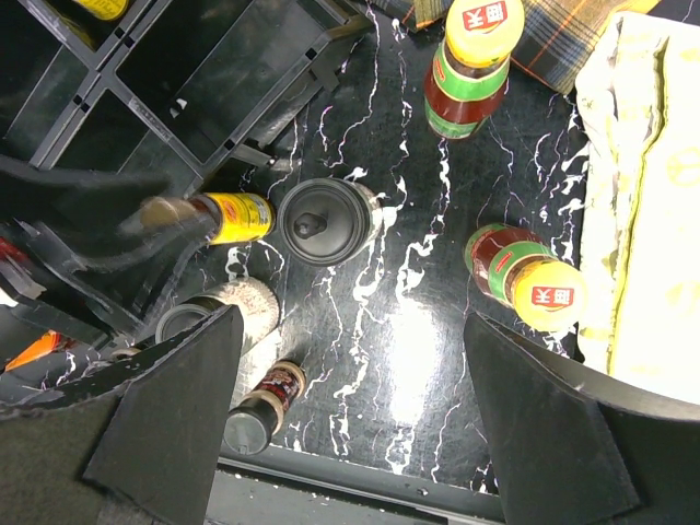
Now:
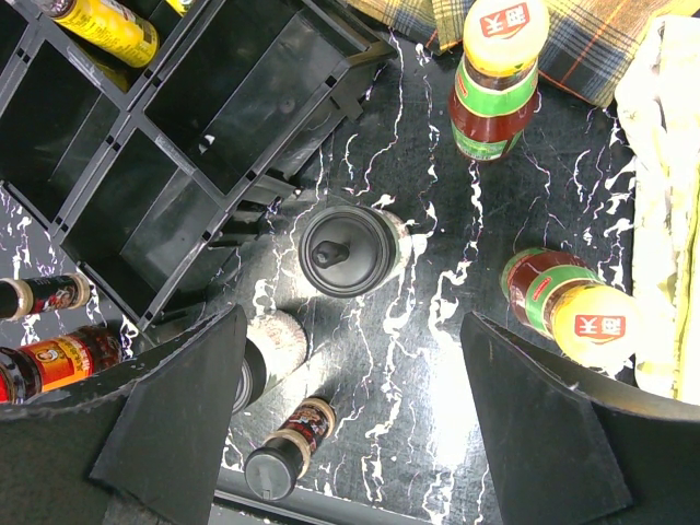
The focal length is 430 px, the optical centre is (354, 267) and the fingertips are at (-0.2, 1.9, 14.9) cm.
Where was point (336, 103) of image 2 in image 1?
[314, 75]
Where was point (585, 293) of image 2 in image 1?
[542, 268]
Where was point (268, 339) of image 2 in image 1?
[242, 305]
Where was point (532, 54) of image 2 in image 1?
[507, 49]
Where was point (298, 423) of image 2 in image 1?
[271, 385]
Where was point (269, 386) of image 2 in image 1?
[244, 351]
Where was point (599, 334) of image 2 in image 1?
[552, 303]
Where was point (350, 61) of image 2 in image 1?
[330, 35]
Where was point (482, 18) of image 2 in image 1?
[464, 12]
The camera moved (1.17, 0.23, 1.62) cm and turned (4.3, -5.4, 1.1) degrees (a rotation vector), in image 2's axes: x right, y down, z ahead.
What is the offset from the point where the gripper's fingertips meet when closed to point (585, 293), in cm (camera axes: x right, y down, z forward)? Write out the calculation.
Same point in image 1: (542, 268)
Lens distortion: small
Corrected for the turn = (542, 268) rotated by (-4.3, 5.4, -1.1) degrees = (593, 297)
Shift in x = 593 - 585 = 8 px, too small to triangulate
Estimated depth ≈ 17.2 cm
Right of the camera = (x - centre x) · depth / focal length = (585 - 354) · 17.2 / 430 = 9.2 cm
Down from the camera = (y - centre y) · depth / focal length = (293 - 267) · 17.2 / 430 = 1.0 cm
Offset = (right, down, depth) - fingertips = (9.2, 1.0, 17.2) - (-0.2, 1.9, 14.9) = (9.4, -0.9, 2.3) cm
Between the fingers? no
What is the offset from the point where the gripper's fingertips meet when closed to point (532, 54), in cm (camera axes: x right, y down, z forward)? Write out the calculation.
Same point in image 1: (507, 49)
Lens distortion: small
Corrected for the turn = (507, 49) rotated by (-4.3, 5.4, -1.1) degrees = (544, 78)
Shift in y = 78 - 54 = 24 px
Pixels from centre = 78 - 267 = -189 px
Depth = (focal length · move down - pixels from centre · move ahead) / shift = (430 · 0.23 - (-189) · 1.62) / 24 = (98.9 - (-306.18)) / 24 = 405.08 / 24 = 16.9 cm
Right of the camera ≈ 7.1 cm
Down from the camera ≈ -8.5 cm
Offset = (right, down, depth) - fingertips = (7.1, -8.5, 16.9) - (-0.2, 1.9, 14.9) = (7.3, -10.4, 2.0) cm
Between the fingers? no
